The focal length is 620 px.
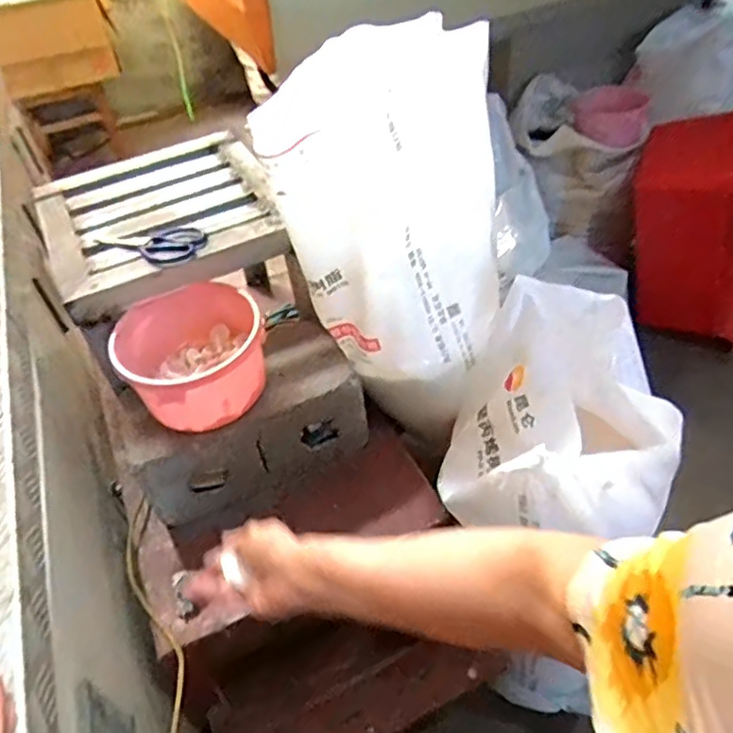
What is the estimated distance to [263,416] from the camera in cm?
95.8

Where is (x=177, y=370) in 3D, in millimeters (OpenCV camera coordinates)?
(-294, 7, 967)

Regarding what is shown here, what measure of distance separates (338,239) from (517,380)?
0.336 meters

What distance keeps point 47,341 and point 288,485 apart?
55.1 cm

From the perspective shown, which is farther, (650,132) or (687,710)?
(650,132)

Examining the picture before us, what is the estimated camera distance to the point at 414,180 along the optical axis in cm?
85.6

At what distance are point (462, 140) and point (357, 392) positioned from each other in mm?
410

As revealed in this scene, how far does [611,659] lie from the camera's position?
28.2cm

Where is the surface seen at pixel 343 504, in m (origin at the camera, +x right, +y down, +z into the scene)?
(-0.038, 0.224, 1.011)

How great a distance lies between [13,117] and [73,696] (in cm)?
152.3

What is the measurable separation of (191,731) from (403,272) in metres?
0.809

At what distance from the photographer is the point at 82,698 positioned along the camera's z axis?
0.647m

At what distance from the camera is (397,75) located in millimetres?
799

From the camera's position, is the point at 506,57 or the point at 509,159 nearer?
the point at 509,159

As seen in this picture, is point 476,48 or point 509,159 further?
point 509,159

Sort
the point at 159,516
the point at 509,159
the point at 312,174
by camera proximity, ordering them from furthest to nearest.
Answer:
1. the point at 509,159
2. the point at 159,516
3. the point at 312,174

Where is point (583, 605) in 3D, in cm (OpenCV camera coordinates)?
(11.0, 12.2, 31.7)

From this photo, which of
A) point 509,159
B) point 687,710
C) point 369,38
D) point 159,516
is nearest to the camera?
point 687,710

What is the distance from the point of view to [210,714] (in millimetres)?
1027

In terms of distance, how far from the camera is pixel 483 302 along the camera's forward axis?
3.352ft

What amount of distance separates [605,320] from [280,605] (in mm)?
615

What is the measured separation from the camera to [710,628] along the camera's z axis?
0.674 ft

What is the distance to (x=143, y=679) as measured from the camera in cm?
86.9
